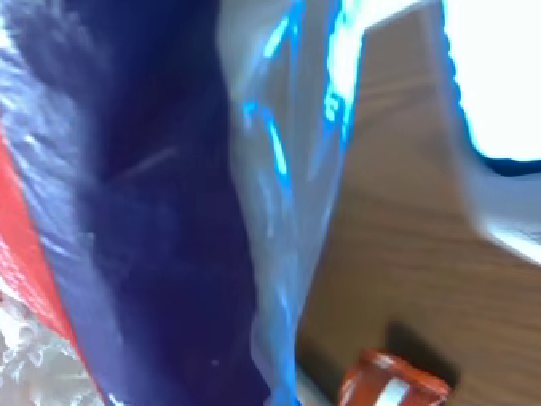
Operator: Report the depth value at the spot at pixel x=7, y=387. Tell me briefly.
Robot: Roughly 97 mm from the viewpoint.
Operator: which of the spot at pixel x=350, y=285 and the spot at pixel x=509, y=146 does the camera see from farther away
Tell me briefly.
Robot: The spot at pixel x=350, y=285 lies farther out.
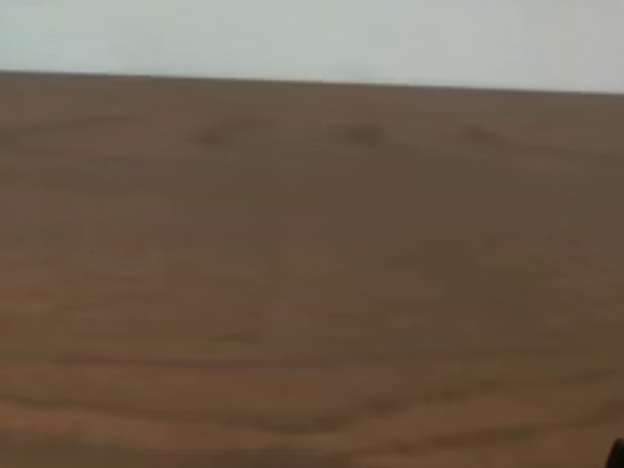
Operator: Report the depth value at the spot at pixel x=25, y=337. Tell me briefly.
Robot: Roughly 357 mm from the viewpoint.
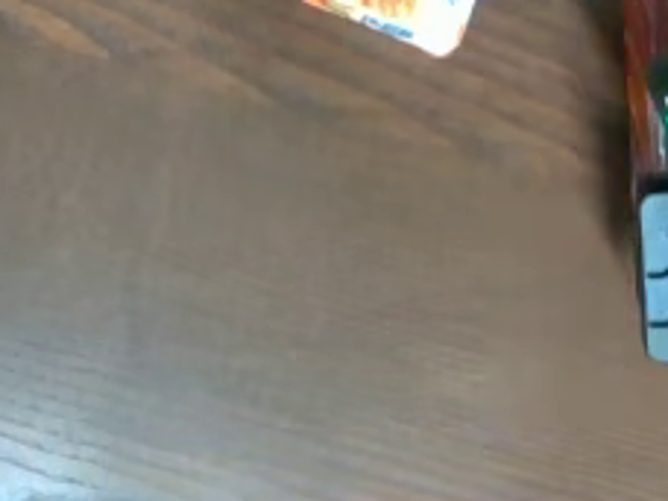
Operator: Report the depth value at the spot at pixel x=42, y=499. Tell me briefly.
Robot: Roughly 411 mm from the viewpoint.
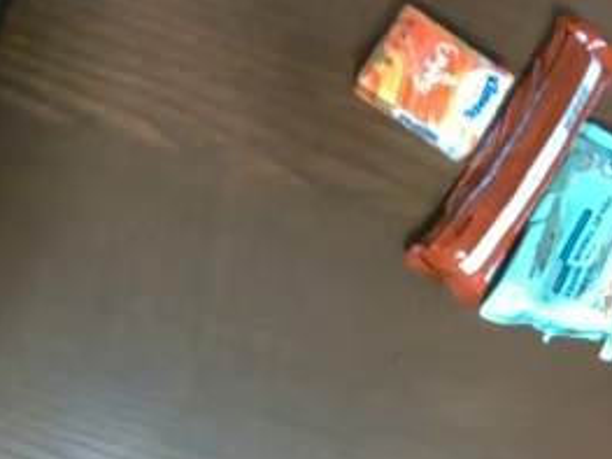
Operator: Report the depth value at the spot at pixel x=29, y=117. Tell me briefly.
Robot: Roughly 424 mm from the viewpoint.
